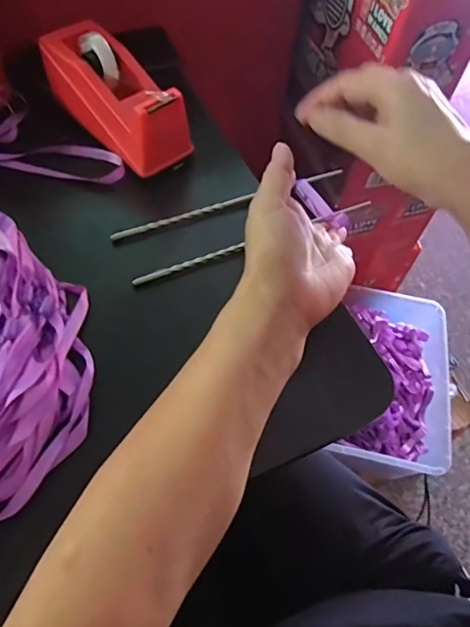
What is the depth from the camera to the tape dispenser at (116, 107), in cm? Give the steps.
Edges: (44, 35), (185, 158)
Real span parallel to the image plane ~ 17.0 cm
Apparent span = sqrt((185 - 44)**2 + (158 - 35)**2) = 187 px
Focal length ~ 480 px
Distance = focal length * real span / apparent span = 480 * 17.0 / 187 = 43.6 cm
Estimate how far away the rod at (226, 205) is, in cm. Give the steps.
Edges: (109, 239), (343, 170)
Real span parallel to the image plane ~ 22.0 cm
Apparent span = sqrt((343 - 109)**2 + (239 - 170)**2) = 244 px
Distance = focal length * real span / apparent span = 480 * 22.0 / 244 = 43.3 cm
